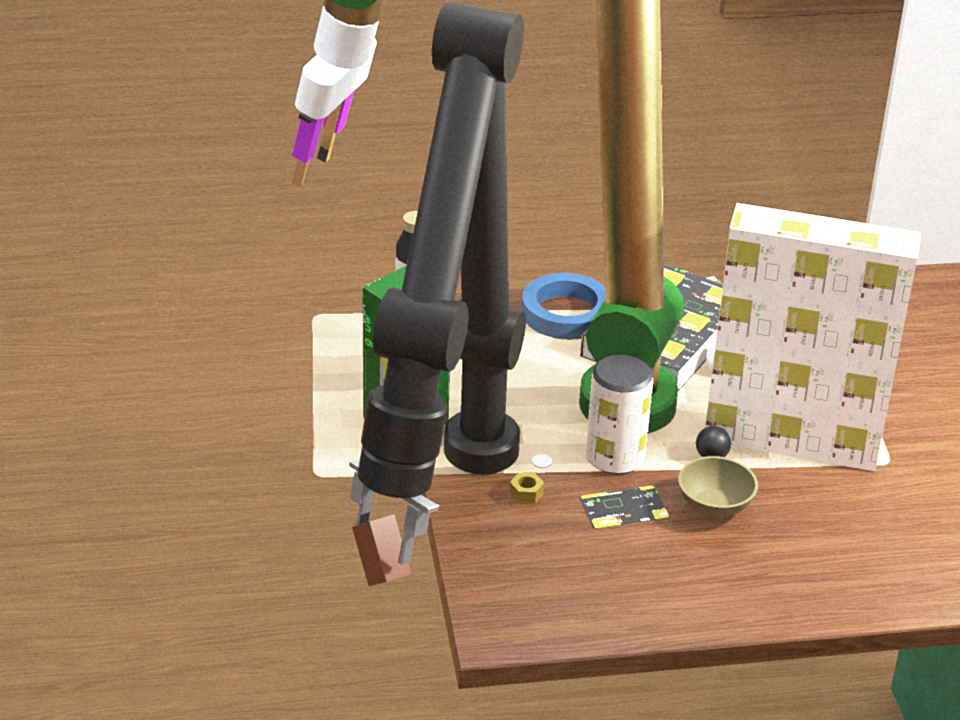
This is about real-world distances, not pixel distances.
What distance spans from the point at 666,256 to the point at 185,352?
1.006 meters

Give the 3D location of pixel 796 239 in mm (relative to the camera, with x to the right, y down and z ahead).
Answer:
(331, -126, 2061)

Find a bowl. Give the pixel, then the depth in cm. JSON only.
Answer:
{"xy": [717, 486], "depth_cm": 217.2}

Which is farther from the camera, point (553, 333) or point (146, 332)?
point (146, 332)

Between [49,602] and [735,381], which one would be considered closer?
[735,381]

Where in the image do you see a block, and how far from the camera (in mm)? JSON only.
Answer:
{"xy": [380, 550], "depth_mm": 1865}

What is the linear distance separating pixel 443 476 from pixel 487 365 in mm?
149

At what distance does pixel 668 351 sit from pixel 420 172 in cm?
199.9

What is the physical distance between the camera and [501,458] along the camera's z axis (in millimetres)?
2172

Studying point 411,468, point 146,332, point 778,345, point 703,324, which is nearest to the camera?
point 411,468

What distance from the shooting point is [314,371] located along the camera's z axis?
2327 millimetres

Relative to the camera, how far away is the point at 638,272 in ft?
7.030

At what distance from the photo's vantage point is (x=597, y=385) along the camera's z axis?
83.97 inches

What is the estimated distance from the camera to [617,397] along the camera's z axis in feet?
6.968

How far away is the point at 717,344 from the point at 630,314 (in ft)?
0.333

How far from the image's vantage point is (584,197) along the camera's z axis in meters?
4.191

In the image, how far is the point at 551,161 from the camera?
14.131ft

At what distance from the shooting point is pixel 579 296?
246.4 cm

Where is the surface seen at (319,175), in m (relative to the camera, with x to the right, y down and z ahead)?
(-0.345, -0.396, 4.229)
